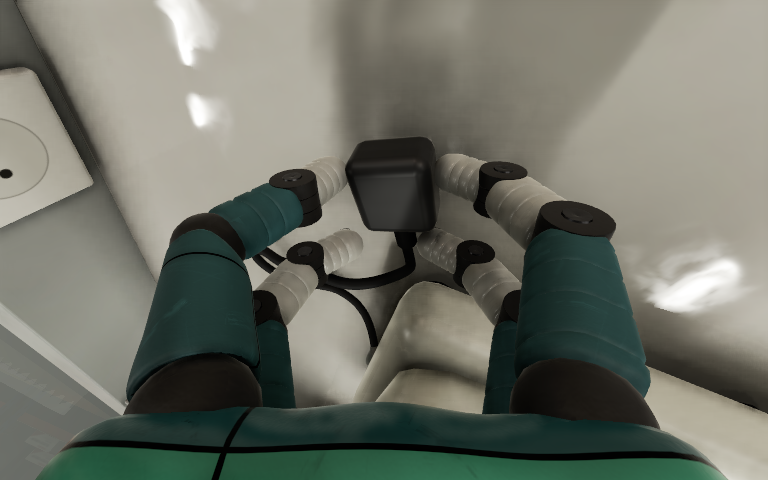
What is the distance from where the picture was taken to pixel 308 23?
13.0 cm

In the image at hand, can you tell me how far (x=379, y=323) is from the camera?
0.863 ft

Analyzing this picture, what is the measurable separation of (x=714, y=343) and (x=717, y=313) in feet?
0.091

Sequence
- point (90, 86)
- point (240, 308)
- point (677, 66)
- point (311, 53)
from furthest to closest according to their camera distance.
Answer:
point (90, 86) > point (311, 53) > point (677, 66) > point (240, 308)

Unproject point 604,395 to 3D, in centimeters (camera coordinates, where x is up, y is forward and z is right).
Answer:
(-2.1, 4.0, 3.0)

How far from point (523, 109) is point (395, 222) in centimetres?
7.4

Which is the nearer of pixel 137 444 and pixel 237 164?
pixel 137 444

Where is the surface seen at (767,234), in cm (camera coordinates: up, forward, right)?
(0.2, 12.9, 17.1)

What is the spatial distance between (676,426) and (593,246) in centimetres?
16.8

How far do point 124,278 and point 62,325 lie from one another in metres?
0.058

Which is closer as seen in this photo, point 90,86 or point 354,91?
point 354,91

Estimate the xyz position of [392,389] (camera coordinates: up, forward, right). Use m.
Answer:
(-0.083, 0.162, 0.005)

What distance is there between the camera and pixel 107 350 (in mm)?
314

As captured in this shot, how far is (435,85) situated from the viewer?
130 millimetres

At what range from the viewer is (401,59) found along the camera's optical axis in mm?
128

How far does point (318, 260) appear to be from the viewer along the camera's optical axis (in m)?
0.125

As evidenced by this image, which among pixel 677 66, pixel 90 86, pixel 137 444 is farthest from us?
pixel 90 86

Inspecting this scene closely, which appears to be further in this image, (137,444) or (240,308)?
(240,308)

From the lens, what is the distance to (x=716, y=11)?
94 mm

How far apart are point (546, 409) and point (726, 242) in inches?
6.67

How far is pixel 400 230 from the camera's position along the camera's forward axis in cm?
13.4

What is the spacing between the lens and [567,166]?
0.445 ft

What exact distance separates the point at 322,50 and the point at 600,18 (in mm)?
110
